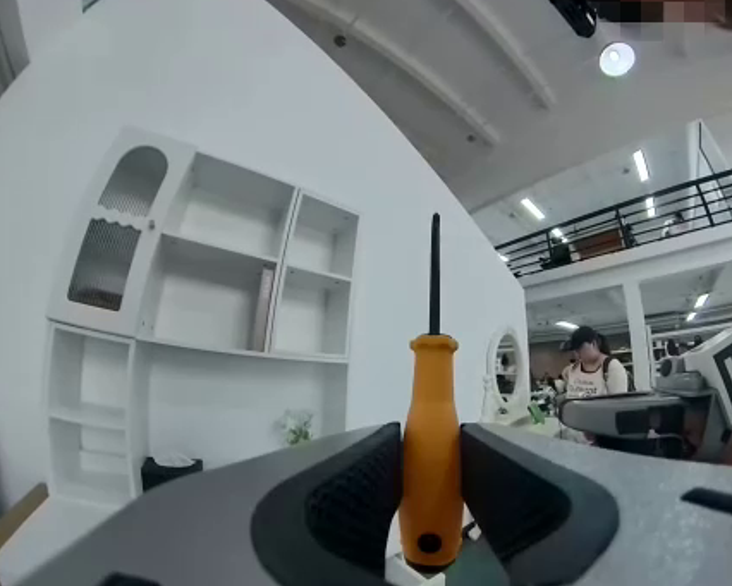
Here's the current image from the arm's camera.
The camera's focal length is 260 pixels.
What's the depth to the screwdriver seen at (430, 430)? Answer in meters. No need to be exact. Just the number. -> 0.1
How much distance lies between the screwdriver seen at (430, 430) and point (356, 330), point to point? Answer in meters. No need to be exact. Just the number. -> 1.1
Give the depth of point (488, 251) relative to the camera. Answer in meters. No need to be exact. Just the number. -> 2.0
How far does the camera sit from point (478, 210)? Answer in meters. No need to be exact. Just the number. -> 5.5
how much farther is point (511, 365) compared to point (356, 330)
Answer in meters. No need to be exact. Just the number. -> 0.6
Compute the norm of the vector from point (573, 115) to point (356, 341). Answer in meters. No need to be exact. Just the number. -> 5.5
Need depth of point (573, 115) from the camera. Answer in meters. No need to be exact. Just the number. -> 3.3
